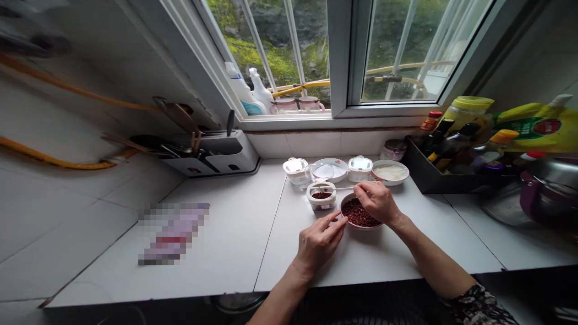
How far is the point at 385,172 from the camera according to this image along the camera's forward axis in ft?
1.325

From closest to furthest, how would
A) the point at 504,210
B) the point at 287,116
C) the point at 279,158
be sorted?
the point at 504,210 → the point at 287,116 → the point at 279,158

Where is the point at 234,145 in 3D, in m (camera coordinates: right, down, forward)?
(-0.156, -0.067, 0.521)

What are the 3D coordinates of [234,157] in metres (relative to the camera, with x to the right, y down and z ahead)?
(-0.159, -0.022, 0.534)

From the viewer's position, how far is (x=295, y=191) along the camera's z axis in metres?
0.477

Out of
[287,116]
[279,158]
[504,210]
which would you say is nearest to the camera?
[504,210]

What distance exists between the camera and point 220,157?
53.4 cm

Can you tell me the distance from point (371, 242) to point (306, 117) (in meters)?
0.520

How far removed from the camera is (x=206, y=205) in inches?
20.19

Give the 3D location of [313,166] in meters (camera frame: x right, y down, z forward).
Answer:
(0.084, 0.020, 0.492)

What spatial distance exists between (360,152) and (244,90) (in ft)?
1.672

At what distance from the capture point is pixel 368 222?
11.44 inches

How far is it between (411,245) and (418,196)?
0.226m

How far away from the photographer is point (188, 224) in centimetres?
48.2

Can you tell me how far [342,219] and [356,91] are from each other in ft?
1.633

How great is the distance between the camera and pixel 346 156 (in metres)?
0.556

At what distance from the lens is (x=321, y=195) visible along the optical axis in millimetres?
409

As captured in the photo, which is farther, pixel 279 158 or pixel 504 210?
pixel 279 158

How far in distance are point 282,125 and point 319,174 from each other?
0.256 meters

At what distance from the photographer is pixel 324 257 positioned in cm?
25.7

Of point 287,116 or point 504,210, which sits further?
point 287,116

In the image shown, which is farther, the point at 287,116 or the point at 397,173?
the point at 287,116

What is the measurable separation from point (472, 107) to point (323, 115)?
0.429 metres
